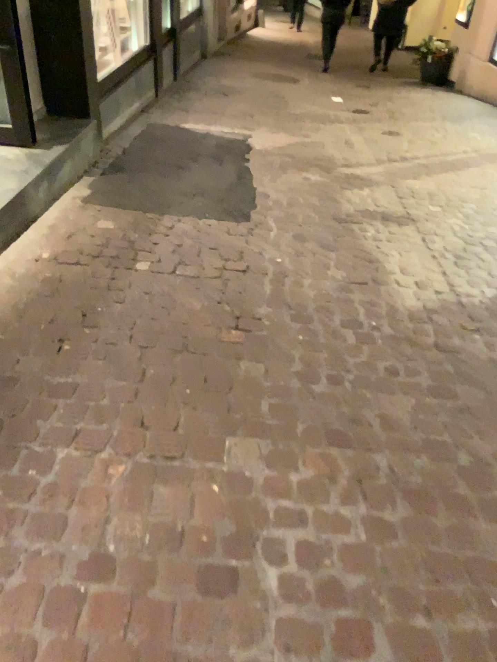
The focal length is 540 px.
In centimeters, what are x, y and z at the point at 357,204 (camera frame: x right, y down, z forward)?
(73, -80, 364)

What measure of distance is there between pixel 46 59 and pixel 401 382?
124 inches

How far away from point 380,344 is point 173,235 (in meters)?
1.32

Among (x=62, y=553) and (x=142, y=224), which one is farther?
(x=142, y=224)

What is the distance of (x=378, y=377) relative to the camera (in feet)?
6.68

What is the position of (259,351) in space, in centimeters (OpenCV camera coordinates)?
(4, 11, 211)

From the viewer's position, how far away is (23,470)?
1.50m

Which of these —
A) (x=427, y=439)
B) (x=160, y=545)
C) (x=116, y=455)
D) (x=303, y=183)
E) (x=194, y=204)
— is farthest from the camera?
(x=303, y=183)

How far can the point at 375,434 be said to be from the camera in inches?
69.4

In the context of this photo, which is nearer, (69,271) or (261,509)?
(261,509)

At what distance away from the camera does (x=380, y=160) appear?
461 cm

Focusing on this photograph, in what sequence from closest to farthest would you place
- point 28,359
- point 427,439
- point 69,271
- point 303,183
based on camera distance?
1. point 427,439
2. point 28,359
3. point 69,271
4. point 303,183

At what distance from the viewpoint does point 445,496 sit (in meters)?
1.57

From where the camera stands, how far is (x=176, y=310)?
2307 millimetres

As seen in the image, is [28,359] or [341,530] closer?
[341,530]

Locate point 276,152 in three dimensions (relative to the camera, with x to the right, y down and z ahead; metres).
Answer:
(0.25, -1.43, 4.54)

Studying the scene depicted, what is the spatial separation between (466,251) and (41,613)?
278 centimetres

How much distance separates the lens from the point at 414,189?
158 inches

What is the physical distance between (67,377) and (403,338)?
53.0 inches

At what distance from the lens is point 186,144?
4.50 m

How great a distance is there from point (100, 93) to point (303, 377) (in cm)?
302

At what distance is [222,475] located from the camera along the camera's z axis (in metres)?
1.56

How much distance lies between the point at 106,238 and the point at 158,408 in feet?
4.51
